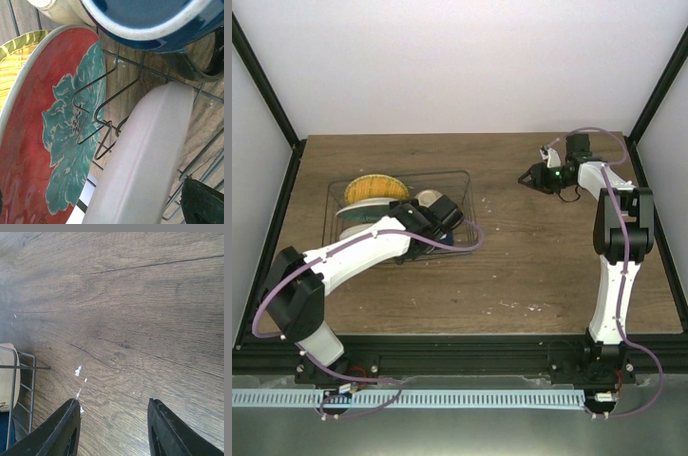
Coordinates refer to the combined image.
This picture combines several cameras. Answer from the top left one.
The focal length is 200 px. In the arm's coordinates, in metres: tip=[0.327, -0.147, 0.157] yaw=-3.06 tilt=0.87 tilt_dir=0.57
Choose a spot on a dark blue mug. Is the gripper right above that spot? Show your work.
Dark blue mug: pixel (152, 20)
Spot straight below the gripper: (213, 74)
Offset right in the image ≈ -0.010 m
Offset up in the image ≈ 0.067 m
Image right, in the arm's axes = (cos(yaw), sin(yaw)) = (cos(-3.06), sin(-3.06)) = (-0.997, -0.082)
Image up, in the arm's axes = (-sin(yaw), cos(yaw)) = (0.082, -0.997)
Move = offset right · image right + offset up · image up = -0.010 · (-0.997, -0.082) + 0.067 · (0.082, -0.997) = (0.015, -0.066) m
Goal = tip + move = (0.327, -0.147) + (0.015, -0.066) = (0.342, -0.213) m
Distance to move = √(0.015² + (-0.066)²) = 0.068 m
Lined up (within 0.02 m)? 0.068 ≥ 0.02, so no
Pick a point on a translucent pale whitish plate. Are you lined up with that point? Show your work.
Translucent pale whitish plate: pixel (143, 169)
Spot straight below the gripper: (213, 74)
Offset right in the image ≈ 0.015 m (measured parallel to the ground, though from here the point appears left of the landing spot)
Offset up in the image ≈ 0.019 m (measured parallel to the ground, though from here the point appears below the landing spot)
Image right, in the arm's axes = (cos(yaw), sin(yaw)) = (cos(-3.06), sin(-3.06)) = (-0.997, -0.082)
Image up, in the arm's axes = (-sin(yaw), cos(yaw)) = (0.082, -0.997)
Move = offset right · image right + offset up · image up = 0.015 · (-0.997, -0.082) + 0.019 · (0.082, -0.997) = (-0.013, -0.020) m
Goal = tip + move = (0.327, -0.147) + (-0.013, -0.020) = (0.314, -0.167) m
Distance to move = √((-0.013)² + (-0.020)²) = 0.024 m
Lined up (within 0.02 m)? 0.024 ≥ 0.02, so no
